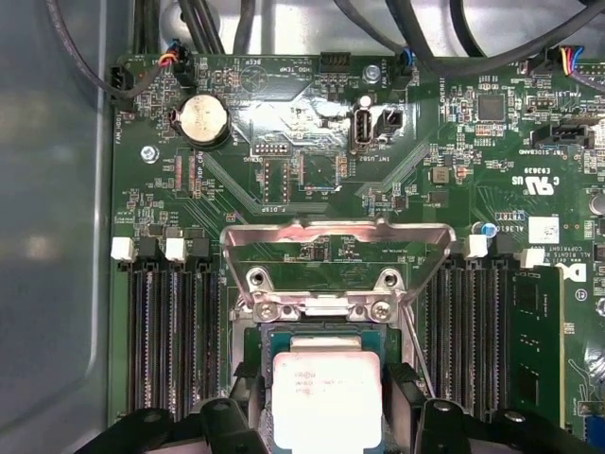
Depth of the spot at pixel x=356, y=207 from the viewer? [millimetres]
161 mm

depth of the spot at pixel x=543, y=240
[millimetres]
160 mm

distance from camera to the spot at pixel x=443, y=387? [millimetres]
157 mm

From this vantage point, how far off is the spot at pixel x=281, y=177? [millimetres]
161 mm

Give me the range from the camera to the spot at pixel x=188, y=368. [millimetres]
156 mm

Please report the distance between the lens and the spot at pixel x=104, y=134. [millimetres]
157 mm

